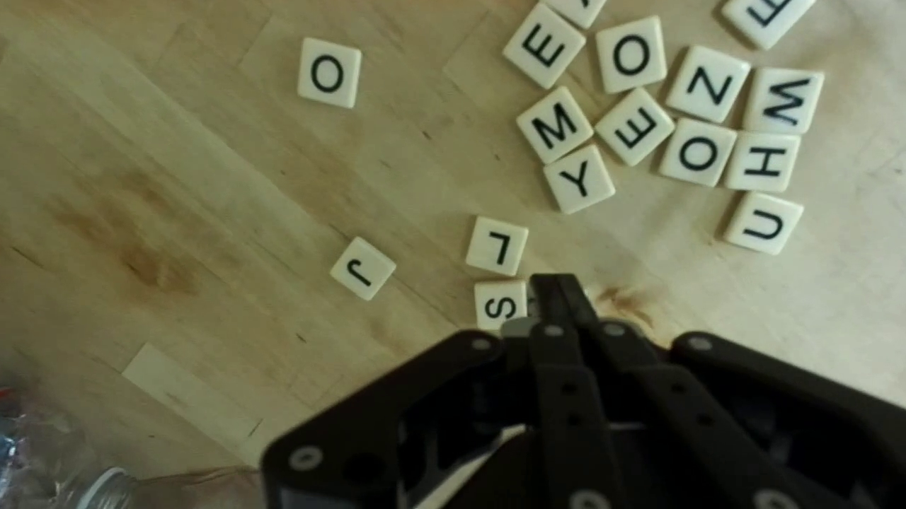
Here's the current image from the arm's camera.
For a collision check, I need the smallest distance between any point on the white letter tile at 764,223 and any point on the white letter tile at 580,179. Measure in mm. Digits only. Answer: 40
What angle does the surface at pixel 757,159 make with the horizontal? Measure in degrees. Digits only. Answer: 1
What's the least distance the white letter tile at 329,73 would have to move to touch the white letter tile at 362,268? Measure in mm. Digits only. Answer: 47
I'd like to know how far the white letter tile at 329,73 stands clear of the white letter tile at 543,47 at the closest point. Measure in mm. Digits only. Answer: 46
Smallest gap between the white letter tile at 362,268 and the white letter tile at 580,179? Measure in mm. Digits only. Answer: 63
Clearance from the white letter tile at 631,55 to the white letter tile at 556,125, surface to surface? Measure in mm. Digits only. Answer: 9
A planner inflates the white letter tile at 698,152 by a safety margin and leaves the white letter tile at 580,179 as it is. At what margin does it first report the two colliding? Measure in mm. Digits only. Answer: 16
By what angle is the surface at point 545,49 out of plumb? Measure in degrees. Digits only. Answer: 88
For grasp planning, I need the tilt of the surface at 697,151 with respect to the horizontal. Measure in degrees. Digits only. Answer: 2
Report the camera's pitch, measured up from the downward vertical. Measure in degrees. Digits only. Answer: 22
